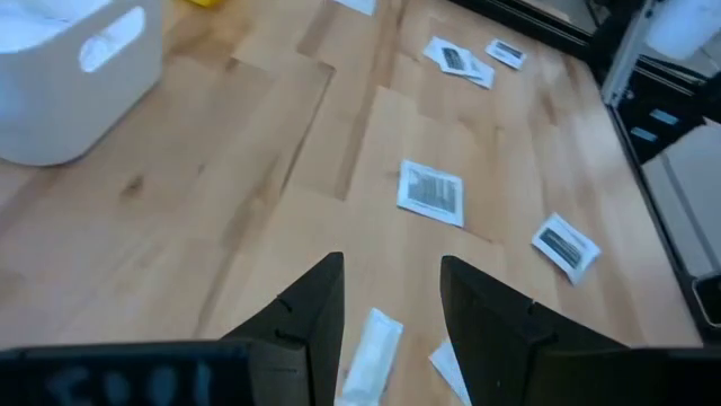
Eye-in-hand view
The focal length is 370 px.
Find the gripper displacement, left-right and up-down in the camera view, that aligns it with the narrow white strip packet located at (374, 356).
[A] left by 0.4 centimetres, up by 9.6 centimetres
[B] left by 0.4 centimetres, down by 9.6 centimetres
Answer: [B]
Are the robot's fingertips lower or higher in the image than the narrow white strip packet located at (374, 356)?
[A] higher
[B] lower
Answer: [A]
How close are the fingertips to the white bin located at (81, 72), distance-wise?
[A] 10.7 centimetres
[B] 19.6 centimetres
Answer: [B]
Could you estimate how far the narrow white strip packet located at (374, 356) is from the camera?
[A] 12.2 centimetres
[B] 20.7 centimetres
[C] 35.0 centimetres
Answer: [B]
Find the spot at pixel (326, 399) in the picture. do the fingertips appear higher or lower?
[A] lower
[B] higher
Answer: [B]
